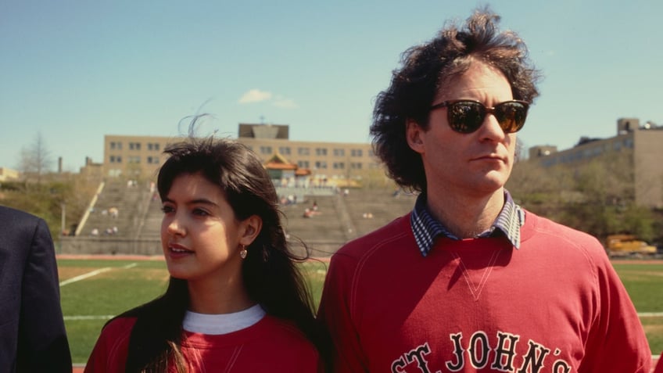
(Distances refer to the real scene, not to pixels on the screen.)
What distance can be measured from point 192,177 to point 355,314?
3.33ft

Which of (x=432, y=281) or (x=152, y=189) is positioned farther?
(x=152, y=189)

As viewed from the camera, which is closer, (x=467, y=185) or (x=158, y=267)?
(x=467, y=185)

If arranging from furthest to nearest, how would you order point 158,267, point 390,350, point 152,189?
1. point 152,189
2. point 158,267
3. point 390,350

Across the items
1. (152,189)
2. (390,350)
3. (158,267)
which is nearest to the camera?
(390,350)

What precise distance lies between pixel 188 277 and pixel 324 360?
29.6 inches

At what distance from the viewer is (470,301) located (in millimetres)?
2355

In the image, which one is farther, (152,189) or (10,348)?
(152,189)

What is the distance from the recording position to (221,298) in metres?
2.86

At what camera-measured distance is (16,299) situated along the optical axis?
2.45 metres

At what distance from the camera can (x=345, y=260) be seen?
2.71 metres

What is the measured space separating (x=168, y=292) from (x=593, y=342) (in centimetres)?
196

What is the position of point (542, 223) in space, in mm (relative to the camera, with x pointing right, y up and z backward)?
(961, -168, -2652)

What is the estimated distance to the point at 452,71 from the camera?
265 cm

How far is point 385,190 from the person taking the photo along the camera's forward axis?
200 ft

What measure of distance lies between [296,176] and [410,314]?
71.7 metres

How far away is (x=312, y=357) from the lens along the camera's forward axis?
8.87 feet

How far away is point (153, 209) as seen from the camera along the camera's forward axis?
4925 cm

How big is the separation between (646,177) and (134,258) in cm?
5972

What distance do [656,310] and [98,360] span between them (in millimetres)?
13353

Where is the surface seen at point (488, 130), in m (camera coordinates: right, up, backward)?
(0.67, 0.24, -2.48)

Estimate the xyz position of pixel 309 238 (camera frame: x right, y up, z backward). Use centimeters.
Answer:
(-156, -375, -4225)

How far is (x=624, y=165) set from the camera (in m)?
66.0
